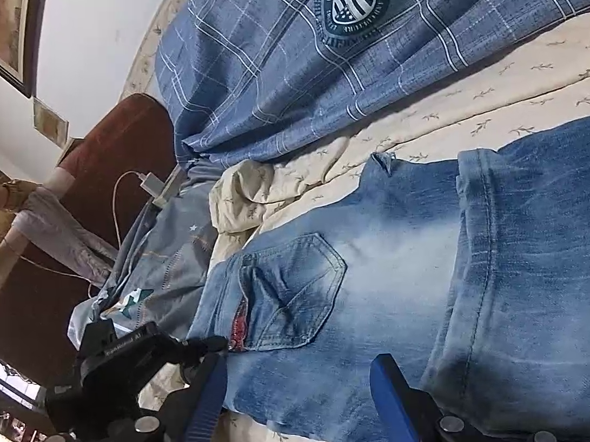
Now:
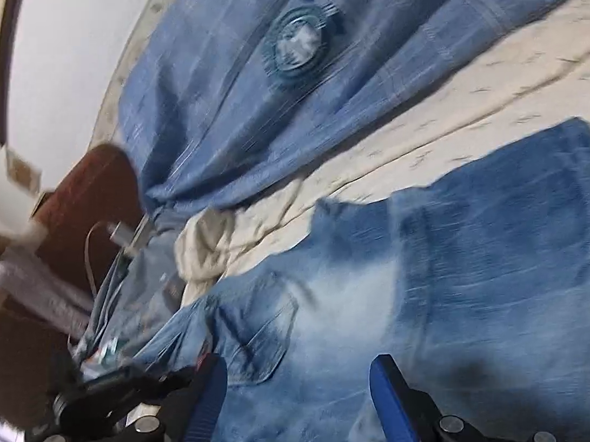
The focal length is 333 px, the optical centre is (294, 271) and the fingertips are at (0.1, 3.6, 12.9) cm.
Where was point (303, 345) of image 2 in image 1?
[351, 306]
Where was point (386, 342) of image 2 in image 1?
[451, 305]
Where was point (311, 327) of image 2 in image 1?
[361, 287]
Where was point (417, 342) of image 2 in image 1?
[486, 308]
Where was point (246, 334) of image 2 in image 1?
[286, 295]
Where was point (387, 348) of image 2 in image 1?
[450, 313]
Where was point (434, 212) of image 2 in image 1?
[505, 176]
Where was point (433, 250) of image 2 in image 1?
[503, 214]
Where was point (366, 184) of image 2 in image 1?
[421, 146]
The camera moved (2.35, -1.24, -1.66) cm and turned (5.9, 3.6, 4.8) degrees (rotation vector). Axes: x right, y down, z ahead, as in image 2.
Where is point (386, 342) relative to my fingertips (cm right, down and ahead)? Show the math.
Match in image 1: (451, 305)
Lens distortion: too large to triangulate
Estimated depth: about 19.3 cm
Right of the camera: about 5.6 cm
Down from the camera: about 4.3 cm
Offset = (right, down, depth) - fingertips = (5.6, 4.3, 19.3) - (0.1, 3.6, 12.9) = (5.5, 0.7, 6.4) cm
Between the fingers? no
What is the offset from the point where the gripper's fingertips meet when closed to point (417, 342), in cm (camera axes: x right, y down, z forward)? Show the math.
Match in image 1: (486, 308)
Lens distortion: too large to triangulate
Estimated depth: about 17.3 cm
Right of the camera: about 6.9 cm
Down from the camera: about 4.0 cm
Offset = (right, down, depth) - fingertips = (6.9, 4.0, 17.3) - (0.1, 3.6, 12.9) = (6.8, 0.4, 4.4) cm
Between the fingers? no
